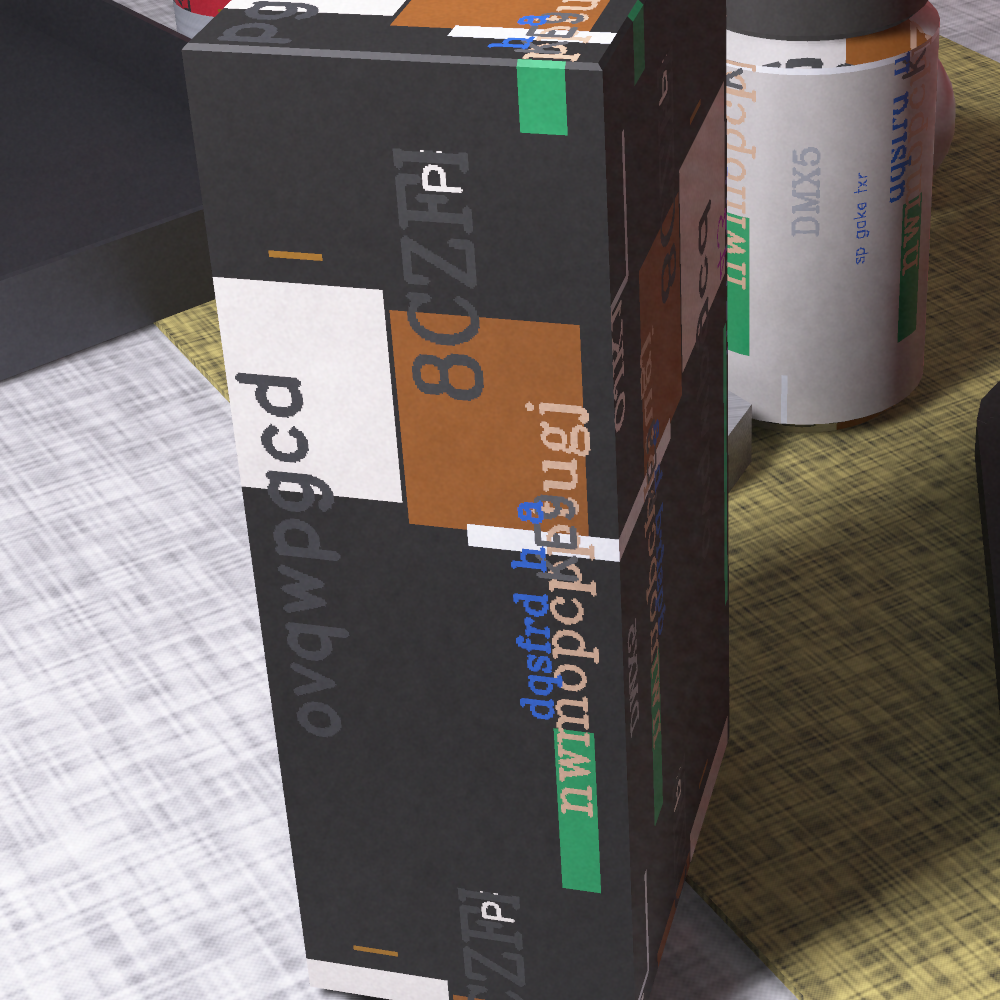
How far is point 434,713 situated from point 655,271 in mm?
84

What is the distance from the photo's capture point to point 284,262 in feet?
1.14

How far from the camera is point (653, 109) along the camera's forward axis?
35.2 cm

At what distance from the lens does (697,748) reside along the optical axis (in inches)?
17.71

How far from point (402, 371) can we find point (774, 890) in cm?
15.2

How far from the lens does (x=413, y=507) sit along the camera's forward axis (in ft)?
1.20

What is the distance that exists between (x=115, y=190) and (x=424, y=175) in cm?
42.6

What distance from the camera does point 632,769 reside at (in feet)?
1.27

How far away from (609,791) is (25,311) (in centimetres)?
31.1

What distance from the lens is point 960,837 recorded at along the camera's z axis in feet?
1.50

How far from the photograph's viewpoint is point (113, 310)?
65.7 centimetres

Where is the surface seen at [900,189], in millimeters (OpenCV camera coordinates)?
(97, -75, 559)

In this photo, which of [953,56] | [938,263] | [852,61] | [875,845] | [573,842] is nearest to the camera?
[573,842]

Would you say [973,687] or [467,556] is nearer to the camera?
[467,556]

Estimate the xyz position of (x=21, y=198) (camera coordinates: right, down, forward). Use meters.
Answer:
(-0.154, -0.097, 0.740)

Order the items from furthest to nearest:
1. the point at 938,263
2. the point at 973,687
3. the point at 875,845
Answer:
1. the point at 938,263
2. the point at 973,687
3. the point at 875,845

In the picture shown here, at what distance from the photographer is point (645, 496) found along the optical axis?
1.232 ft

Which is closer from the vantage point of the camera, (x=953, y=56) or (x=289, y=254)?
(x=289, y=254)

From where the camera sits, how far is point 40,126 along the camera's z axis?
0.79m

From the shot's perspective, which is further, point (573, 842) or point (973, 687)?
point (973, 687)

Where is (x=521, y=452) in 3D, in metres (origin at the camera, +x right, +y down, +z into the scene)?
(0.003, -0.007, 0.355)

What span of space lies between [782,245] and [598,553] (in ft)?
0.72

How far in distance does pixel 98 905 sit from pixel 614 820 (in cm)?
12.4
